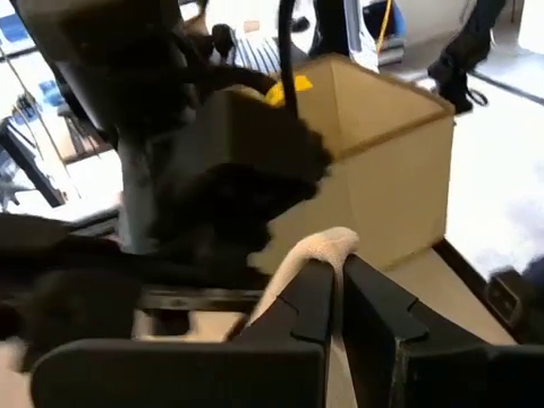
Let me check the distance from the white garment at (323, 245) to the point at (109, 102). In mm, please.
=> 146
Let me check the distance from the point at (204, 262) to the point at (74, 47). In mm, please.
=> 112
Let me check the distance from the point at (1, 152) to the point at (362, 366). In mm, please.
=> 2728
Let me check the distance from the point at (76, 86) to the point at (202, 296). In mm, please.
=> 122
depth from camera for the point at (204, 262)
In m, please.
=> 0.171
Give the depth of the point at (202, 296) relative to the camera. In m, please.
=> 0.174
